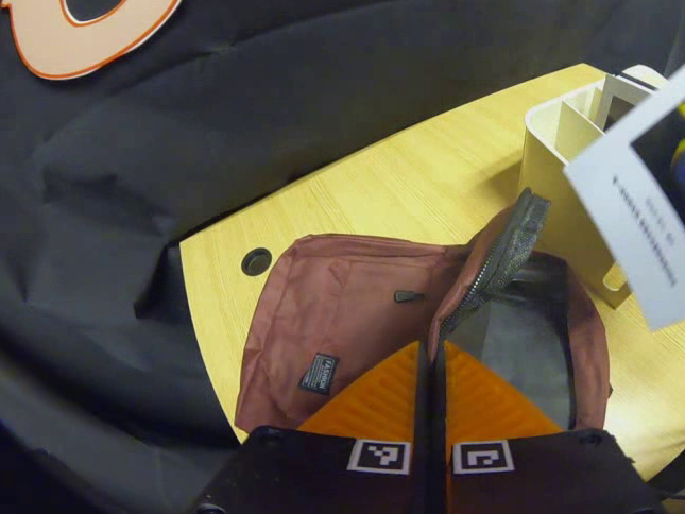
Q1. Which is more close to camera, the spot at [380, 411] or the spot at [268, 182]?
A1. spot at [380, 411]

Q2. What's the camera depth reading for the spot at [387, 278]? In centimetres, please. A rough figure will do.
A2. 38

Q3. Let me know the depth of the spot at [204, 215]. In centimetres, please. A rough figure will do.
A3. 58

